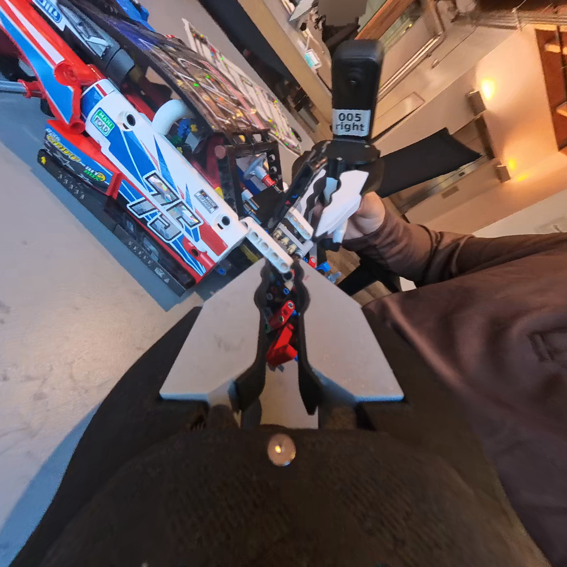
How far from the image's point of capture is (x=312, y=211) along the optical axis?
0.908 ft

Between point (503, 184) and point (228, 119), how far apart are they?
22.040ft

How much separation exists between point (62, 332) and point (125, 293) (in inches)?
1.22

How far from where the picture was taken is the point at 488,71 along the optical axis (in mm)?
3887

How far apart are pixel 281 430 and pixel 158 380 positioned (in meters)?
0.038

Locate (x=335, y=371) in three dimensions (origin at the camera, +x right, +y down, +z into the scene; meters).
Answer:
(0.015, 0.026, 0.070)

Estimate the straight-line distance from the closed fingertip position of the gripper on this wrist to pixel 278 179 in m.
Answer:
0.067

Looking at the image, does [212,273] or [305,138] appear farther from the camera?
[305,138]

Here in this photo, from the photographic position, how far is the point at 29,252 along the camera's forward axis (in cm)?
10.6

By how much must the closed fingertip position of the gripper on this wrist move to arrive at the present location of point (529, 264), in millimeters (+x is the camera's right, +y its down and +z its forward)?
(306, -8, 143)

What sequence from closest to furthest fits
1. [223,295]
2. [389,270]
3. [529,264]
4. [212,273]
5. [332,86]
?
[223,295] < [212,273] < [332,86] < [529,264] < [389,270]

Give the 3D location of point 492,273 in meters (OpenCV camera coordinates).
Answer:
(0.273, -0.013, 0.311)

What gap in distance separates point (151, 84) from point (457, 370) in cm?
34.2

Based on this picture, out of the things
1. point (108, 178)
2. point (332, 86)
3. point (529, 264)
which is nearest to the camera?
point (108, 178)

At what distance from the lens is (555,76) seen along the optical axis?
12.241ft

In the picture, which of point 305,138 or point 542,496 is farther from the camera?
point 305,138

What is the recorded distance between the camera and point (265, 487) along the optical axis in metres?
0.045

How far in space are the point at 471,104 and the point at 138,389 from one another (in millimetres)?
6342

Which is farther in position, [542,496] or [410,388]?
[542,496]

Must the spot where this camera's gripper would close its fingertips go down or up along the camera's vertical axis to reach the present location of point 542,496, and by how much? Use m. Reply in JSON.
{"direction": "down", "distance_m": 0.173}

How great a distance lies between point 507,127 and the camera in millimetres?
4322

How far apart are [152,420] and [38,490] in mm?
66

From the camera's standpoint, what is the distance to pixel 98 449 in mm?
53

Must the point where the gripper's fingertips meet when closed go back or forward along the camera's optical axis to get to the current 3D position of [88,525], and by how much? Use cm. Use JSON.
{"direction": "back", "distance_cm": 11.2}

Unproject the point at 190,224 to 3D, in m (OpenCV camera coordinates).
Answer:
(-0.050, -0.032, 0.128)

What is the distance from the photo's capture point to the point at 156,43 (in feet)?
0.403

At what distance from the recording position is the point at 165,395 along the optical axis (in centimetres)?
6.4
